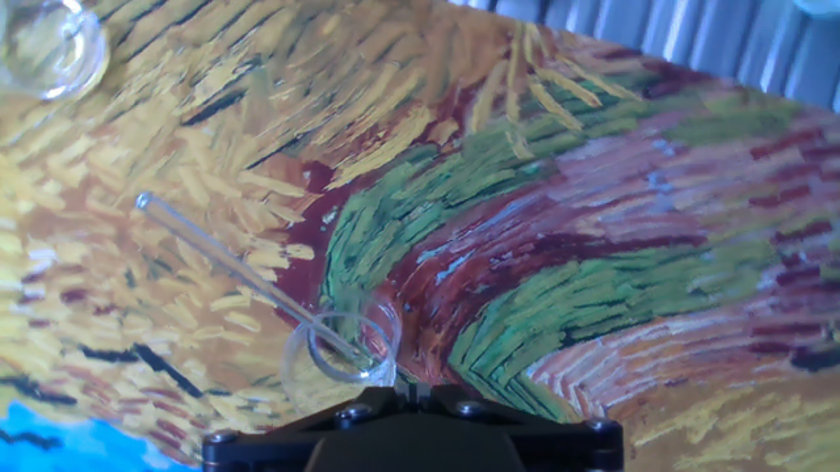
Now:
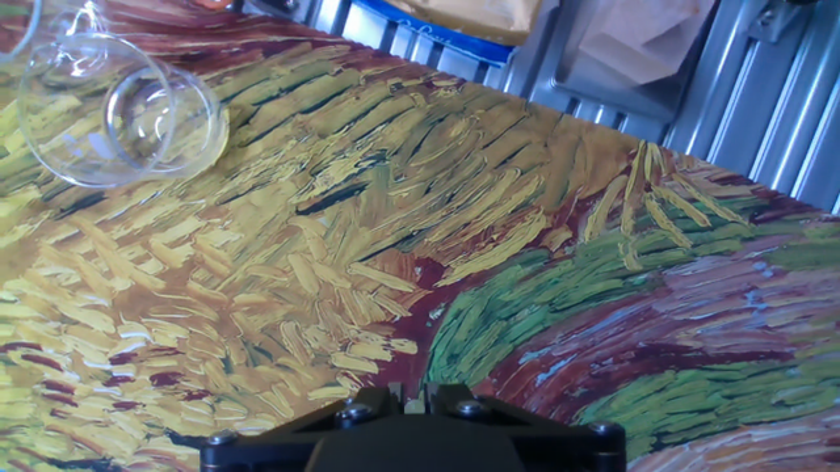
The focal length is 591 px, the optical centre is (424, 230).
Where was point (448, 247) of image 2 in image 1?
[334, 148]
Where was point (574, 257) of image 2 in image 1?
[462, 150]
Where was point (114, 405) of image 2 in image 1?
[29, 324]
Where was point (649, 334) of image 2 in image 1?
[547, 225]
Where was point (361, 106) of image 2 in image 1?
[232, 12]
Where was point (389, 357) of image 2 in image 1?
[286, 264]
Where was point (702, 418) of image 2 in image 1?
[613, 311]
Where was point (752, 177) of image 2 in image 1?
[643, 49]
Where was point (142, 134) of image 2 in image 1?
[27, 59]
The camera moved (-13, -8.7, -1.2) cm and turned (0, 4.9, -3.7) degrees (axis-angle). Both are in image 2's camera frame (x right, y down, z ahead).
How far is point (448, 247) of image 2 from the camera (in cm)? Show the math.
Match in image 1: (334, 148)
Lens distortion: small
Without the rotation = (334, 148) rotated by (0, -4.9, 3.7) degrees = (287, 139)
Disparity in x = 287 − 448 = -161 px
Pixels from centre = 287 − 424 = -137 px
Depth = (focal length × move right − pixels from centre × move ahead) ÷ disparity = (591 × (-13) − (-137) × (-1.2)) ÷ (-161) = (-7683 − 164.4) ÷ (-161) = -7847.4 ÷ (-161) = 48.7 cm
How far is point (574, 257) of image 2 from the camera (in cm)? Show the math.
Match in image 1: (462, 150)
Lens distortion: small
Without the rotation = (462, 150) rotated by (0, -4.9, 3.7) degrees = (417, 151)
Disparity in x = 417 − 574 = -157 px
Pixels from centre = 417 − 424 = -7 px
Depth = (focal length × move right − pixels from centre × move ahead) ÷ disparity = (591 × (-13) − (-7) × (-1.2)) ÷ (-157) = (-7683 − 8.4) ÷ (-157) = -7691.4 ÷ (-157) = 49.0 cm
